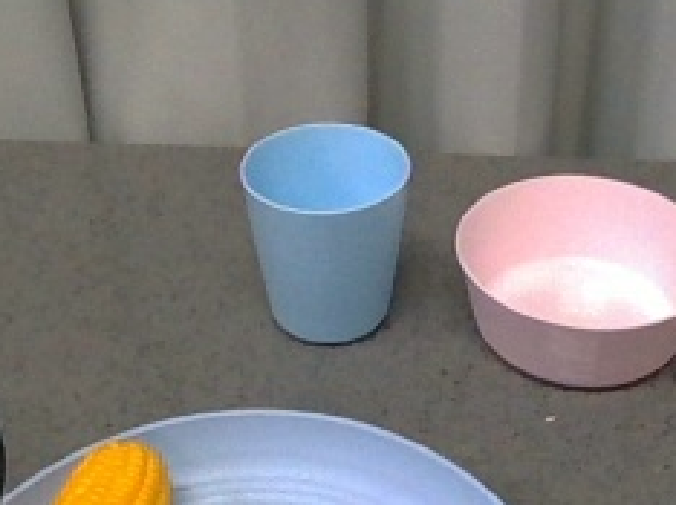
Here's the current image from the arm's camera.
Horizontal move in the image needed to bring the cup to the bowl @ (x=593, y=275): right.
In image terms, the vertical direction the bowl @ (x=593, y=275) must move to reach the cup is up.
